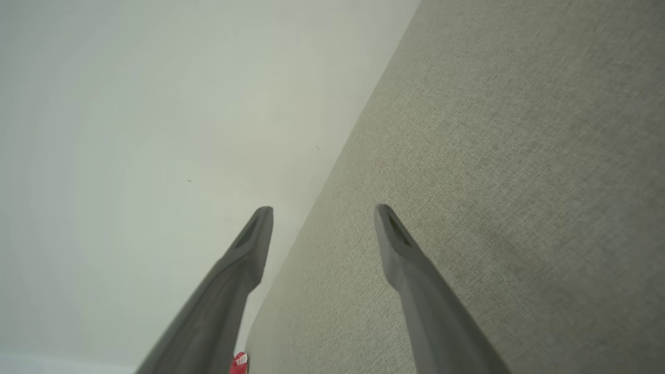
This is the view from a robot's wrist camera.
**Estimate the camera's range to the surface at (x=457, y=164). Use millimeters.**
That's 176 millimeters.

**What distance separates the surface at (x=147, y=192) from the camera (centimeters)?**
The depth is 60.0 centimeters.

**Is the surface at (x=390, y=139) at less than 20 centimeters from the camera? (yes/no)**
no

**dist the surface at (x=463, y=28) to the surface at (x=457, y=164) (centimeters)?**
Straight line: 13.2 centimeters.

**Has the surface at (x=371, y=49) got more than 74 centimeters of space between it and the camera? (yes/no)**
no

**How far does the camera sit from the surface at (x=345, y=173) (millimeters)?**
It's about 357 millimeters away.

